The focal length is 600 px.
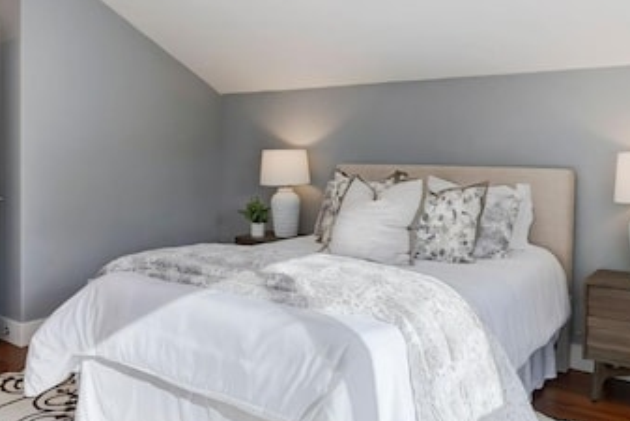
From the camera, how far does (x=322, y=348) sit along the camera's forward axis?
1.90 m

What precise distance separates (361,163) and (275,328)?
2.58m

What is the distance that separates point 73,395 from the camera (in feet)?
10.4

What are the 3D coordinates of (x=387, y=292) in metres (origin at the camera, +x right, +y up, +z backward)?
(0.27, -0.30, -2.24)

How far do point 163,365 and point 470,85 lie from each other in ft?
8.79

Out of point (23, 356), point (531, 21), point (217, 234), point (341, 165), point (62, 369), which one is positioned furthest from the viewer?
point (217, 234)

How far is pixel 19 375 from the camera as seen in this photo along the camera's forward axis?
3453 millimetres

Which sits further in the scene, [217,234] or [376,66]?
[217,234]

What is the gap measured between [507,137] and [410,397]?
2.34 metres

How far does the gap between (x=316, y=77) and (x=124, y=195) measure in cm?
172

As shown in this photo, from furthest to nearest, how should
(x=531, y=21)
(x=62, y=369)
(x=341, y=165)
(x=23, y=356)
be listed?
1. (x=341, y=165)
2. (x=23, y=356)
3. (x=531, y=21)
4. (x=62, y=369)

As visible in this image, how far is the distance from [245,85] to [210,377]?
3296 mm

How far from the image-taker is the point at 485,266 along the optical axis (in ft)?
9.78

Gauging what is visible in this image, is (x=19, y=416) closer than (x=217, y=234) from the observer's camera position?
Yes

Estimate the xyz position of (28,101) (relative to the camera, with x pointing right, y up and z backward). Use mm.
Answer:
(-1865, 716, -3885)

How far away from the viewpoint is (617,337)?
299cm

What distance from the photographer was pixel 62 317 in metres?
2.72

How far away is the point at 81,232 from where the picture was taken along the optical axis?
14.1 feet

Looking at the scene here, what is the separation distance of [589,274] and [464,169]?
96cm

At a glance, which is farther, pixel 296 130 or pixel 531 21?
pixel 296 130

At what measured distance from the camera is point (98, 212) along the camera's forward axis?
4403 millimetres

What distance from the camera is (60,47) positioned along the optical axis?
13.2 ft

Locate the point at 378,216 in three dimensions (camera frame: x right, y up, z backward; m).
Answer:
(0.34, -0.02, -3.14)
